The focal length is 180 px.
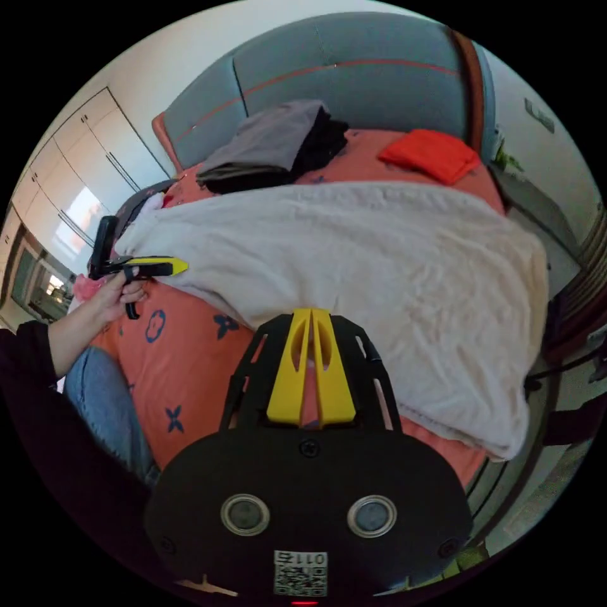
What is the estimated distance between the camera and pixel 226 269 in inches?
7.00

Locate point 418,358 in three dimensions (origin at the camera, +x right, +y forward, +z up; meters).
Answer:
(0.076, 0.104, -0.032)

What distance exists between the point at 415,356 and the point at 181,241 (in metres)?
0.334

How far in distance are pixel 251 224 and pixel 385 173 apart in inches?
8.23

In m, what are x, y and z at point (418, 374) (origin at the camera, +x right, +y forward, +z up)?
(0.076, 0.101, -0.042)

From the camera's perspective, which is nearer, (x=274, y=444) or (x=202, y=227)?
(x=274, y=444)

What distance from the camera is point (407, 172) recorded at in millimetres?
195

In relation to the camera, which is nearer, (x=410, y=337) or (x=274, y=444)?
(x=274, y=444)

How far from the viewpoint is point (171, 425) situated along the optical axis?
0.397 feet

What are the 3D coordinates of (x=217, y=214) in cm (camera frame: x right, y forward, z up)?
(-13.8, 23.6, 15.0)

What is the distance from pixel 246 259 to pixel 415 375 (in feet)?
0.585

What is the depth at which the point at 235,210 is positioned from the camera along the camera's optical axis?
22.5cm

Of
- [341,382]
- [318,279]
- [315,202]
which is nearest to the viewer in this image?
[341,382]

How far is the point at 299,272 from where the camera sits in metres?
0.150

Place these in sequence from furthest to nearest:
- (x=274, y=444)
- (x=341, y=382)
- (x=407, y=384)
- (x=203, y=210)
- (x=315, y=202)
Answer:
1. (x=203, y=210)
2. (x=315, y=202)
3. (x=407, y=384)
4. (x=341, y=382)
5. (x=274, y=444)

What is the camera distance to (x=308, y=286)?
14.2 centimetres

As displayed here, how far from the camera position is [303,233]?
17.0 centimetres

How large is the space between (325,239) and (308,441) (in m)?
0.159

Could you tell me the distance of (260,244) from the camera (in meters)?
0.177

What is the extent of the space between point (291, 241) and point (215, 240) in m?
0.112

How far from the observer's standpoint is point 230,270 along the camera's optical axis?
175 millimetres

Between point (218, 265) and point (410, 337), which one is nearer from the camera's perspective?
point (410, 337)
